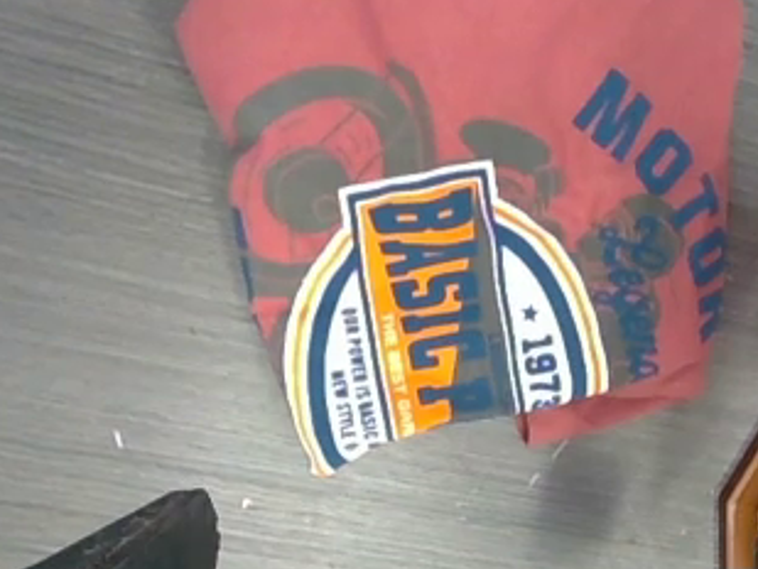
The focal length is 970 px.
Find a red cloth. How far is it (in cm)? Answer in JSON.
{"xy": [462, 25], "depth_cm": 34.4}
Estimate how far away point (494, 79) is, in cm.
35.4
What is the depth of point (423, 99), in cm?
34.9
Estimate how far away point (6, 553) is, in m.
0.380
